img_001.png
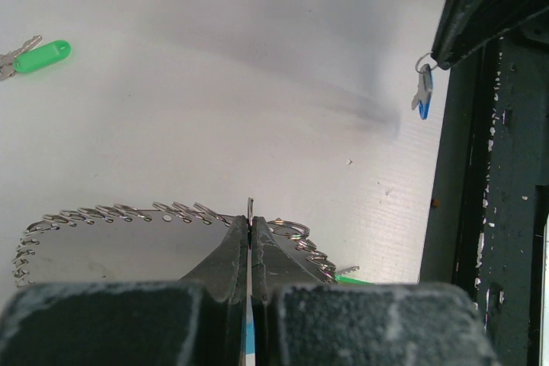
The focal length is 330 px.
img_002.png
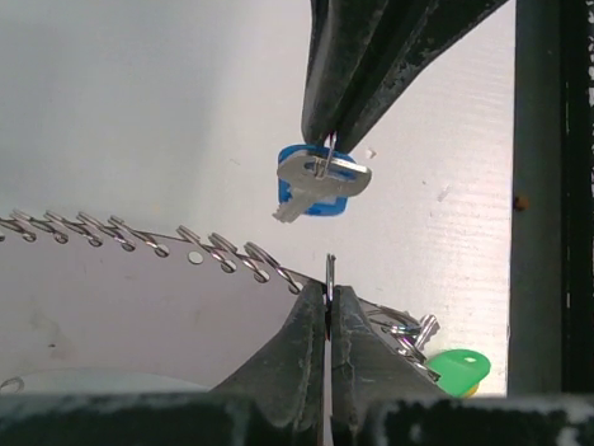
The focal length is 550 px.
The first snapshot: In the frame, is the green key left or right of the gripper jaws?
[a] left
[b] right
[a] left
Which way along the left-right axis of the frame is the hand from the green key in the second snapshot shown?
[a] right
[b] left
[b] left
